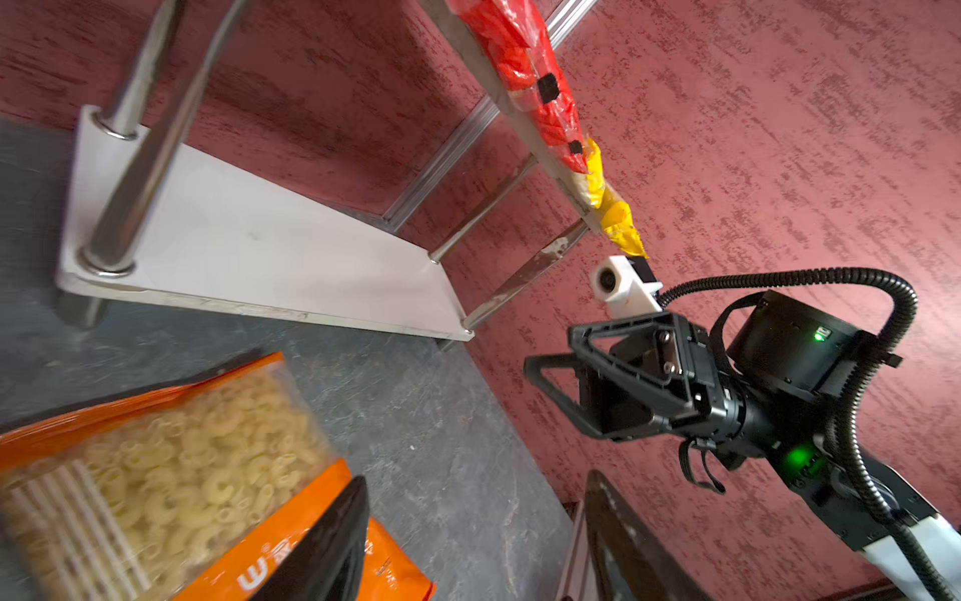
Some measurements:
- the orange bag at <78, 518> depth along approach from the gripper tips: 6.0 cm
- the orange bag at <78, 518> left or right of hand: left
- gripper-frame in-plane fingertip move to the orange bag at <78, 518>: 22.4 cm to the left, 10.2 cm down
